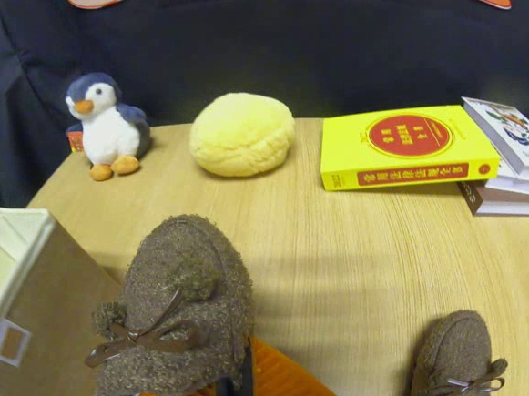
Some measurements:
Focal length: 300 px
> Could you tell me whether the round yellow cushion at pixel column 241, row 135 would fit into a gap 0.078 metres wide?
no
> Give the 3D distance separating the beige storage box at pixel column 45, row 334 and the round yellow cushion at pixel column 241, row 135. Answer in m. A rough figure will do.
0.38 metres
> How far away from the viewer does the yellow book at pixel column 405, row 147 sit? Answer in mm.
378 millimetres
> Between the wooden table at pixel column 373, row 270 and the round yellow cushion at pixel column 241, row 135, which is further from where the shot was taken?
the round yellow cushion
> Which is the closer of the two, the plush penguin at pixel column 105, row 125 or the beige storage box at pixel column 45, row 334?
the beige storage box
